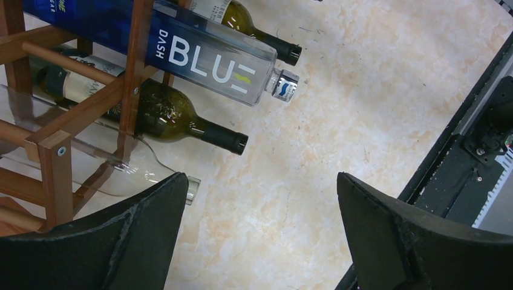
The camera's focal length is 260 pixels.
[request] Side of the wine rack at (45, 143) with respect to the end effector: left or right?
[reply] It's left for the wine rack at (45, 143).
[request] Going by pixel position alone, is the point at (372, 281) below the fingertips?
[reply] Yes.
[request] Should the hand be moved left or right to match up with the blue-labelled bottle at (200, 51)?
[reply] Left, I think.
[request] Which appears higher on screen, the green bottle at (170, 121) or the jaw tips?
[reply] In the image, the green bottle at (170, 121) appears higher than the jaw tips.
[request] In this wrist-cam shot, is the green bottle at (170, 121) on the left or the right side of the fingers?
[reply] Going by the photo, left.
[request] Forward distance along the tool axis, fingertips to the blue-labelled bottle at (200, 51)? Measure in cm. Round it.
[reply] The blue-labelled bottle at (200, 51): 17 cm.
